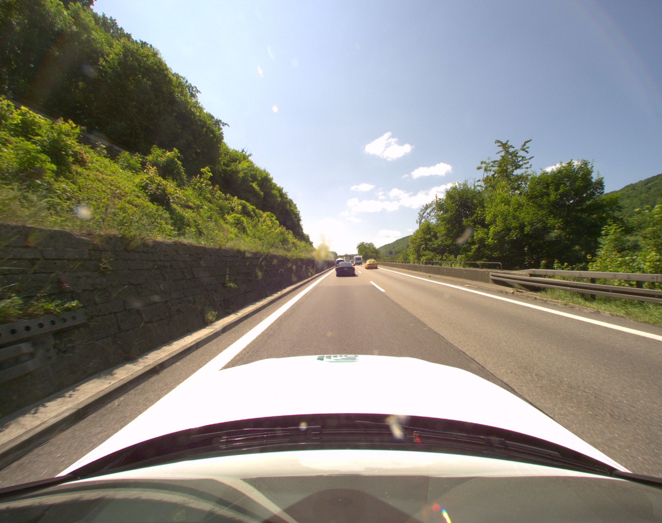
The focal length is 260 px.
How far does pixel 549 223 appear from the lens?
54.1 feet

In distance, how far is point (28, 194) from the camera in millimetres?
4814

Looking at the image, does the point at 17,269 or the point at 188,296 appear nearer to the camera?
the point at 17,269

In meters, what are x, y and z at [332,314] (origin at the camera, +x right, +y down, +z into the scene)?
(0.05, 1.48, 7.26)

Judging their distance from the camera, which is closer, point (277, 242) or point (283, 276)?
point (283, 276)

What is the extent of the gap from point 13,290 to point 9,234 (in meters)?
0.66

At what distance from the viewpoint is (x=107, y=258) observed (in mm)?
3988

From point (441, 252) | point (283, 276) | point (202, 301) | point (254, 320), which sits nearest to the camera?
point (202, 301)

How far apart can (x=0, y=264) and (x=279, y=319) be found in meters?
4.81

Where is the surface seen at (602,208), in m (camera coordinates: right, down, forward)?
(17.37, -3.37, 16.04)

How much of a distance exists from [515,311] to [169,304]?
867 cm

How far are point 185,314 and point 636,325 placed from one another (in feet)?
31.9

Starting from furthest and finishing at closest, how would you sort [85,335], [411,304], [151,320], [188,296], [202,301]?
[411,304], [202,301], [188,296], [151,320], [85,335]

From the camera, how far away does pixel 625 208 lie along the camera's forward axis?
642 inches

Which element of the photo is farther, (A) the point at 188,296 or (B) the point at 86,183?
(B) the point at 86,183

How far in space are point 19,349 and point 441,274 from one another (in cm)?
2067

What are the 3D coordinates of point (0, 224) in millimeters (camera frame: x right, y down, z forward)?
(-3641, -403, 2847)

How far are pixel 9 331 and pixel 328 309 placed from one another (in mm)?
6321

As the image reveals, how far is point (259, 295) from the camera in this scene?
9.83 metres

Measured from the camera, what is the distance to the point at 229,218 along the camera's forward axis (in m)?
17.4

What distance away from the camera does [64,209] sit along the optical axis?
5521 millimetres

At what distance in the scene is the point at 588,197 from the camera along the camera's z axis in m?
17.4

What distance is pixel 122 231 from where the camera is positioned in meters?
4.45
